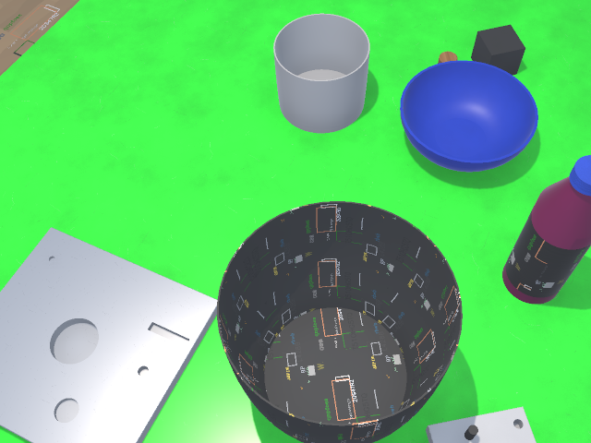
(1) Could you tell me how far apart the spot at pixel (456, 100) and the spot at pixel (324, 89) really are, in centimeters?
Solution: 17
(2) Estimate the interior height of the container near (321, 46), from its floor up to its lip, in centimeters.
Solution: 8
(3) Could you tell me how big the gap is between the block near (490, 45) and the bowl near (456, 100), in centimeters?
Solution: 3
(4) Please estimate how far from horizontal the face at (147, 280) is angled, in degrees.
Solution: 0
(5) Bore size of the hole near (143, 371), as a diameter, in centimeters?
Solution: 1
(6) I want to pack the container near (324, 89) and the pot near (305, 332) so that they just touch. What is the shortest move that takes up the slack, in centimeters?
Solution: 20
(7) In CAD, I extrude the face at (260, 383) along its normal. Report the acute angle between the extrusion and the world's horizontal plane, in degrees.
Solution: 17
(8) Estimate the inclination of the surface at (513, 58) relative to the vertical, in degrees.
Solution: 0
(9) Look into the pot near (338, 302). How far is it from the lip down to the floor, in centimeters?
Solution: 15
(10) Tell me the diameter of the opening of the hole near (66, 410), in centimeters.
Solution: 2
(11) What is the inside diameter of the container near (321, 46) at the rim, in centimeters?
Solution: 10
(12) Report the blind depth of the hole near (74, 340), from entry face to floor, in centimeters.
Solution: 1
